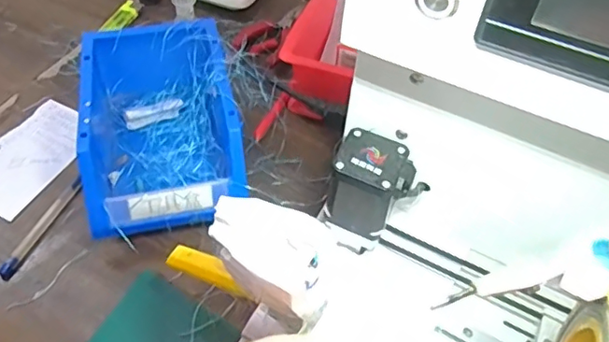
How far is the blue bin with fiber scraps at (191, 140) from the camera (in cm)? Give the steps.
Edge pixels: (165, 22), (165, 229)
True size ≈ 17.7 cm
Size in pixels = 229 − 22 = 207 px
Focal length ≈ 560 px
Distance = focal length × true size ÷ size in pixels = 560 × 17.7 ÷ 207 = 47.9 cm
